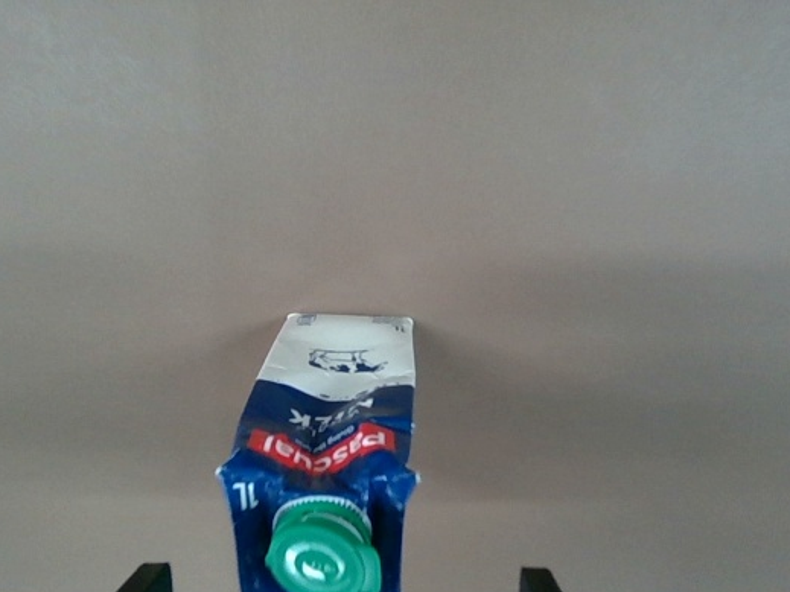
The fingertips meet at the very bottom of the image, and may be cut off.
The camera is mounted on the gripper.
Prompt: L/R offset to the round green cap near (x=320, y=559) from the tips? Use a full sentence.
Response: Compared with the fingertips, the round green cap near (x=320, y=559) sits off to the side by 9 mm to the left.

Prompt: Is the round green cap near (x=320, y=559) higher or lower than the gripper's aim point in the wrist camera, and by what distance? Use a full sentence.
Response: In the end effector's frame, the round green cap near (x=320, y=559)'s up/down displacement from the approach line is 4 mm up.

